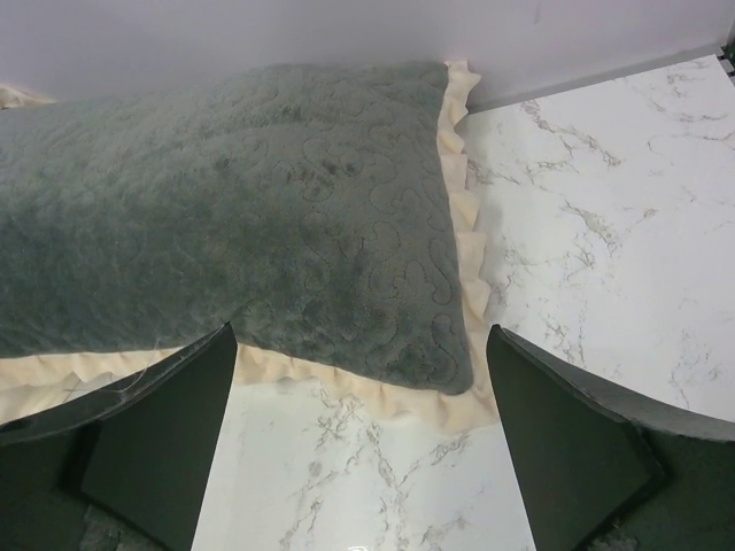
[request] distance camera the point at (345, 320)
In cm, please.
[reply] Approx. 36.0 centimetres
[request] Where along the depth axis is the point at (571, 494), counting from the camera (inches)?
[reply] Approx. 3.6 inches
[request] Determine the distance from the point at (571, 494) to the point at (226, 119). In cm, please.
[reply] Approx. 39.1 centimetres
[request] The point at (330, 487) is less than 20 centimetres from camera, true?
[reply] No
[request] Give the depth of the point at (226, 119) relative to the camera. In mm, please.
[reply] Approx. 394 millimetres
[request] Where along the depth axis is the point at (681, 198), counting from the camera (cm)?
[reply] Approx. 41.5 centimetres
